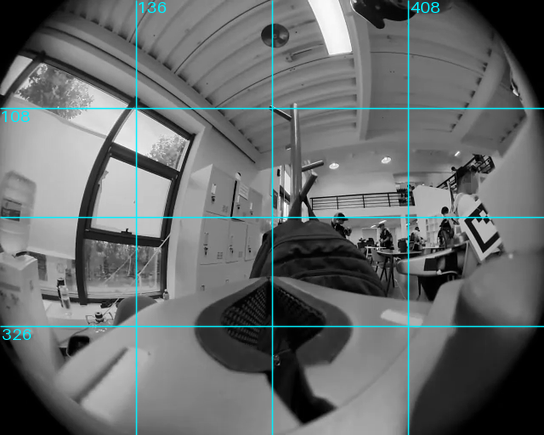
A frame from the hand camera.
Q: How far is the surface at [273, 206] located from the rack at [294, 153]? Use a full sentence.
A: Between the surface at [273, 206] and the rack at [294, 153], the distance is 9.4 feet.
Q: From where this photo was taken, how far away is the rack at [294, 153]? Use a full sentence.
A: Looking through the camera, the rack at [294, 153] is about 1.2 feet away.
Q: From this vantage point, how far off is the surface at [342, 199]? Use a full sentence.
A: Looking through the camera, the surface at [342, 199] is about 20.3 feet away.
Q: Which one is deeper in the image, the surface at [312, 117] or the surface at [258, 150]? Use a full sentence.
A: Of the surface at [258, 150] and the surface at [312, 117], the one sitting further away is the surface at [258, 150].
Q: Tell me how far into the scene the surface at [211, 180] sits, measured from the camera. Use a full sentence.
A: Along the camera's viewing axis, the surface at [211, 180] is 3.4 feet out.
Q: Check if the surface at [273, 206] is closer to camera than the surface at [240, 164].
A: Nope
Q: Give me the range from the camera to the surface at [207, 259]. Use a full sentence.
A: Relative to the camera, the surface at [207, 259] sits at a depth of 3.3 feet.
